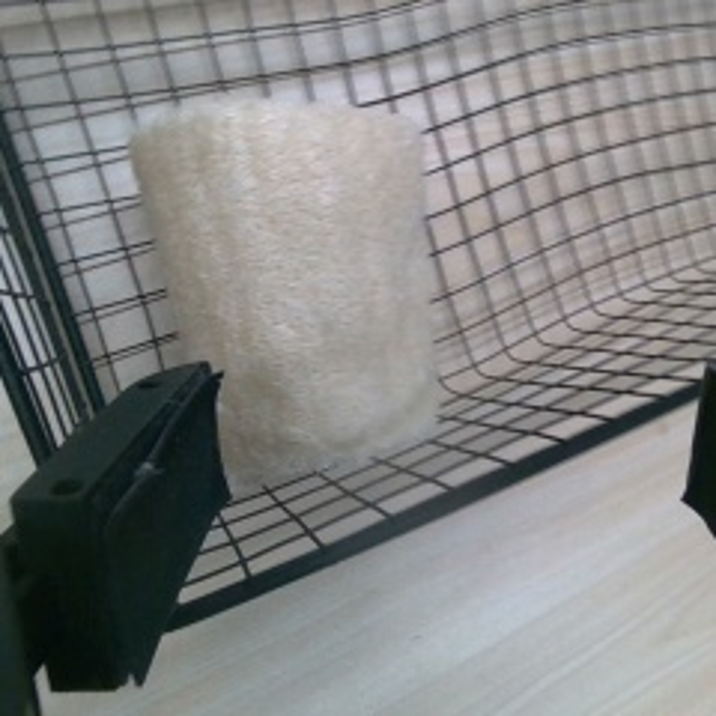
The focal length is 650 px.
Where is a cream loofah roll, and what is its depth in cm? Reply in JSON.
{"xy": [281, 186], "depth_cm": 12.6}
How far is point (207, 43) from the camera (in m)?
0.18
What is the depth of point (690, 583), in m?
0.26
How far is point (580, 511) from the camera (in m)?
0.23
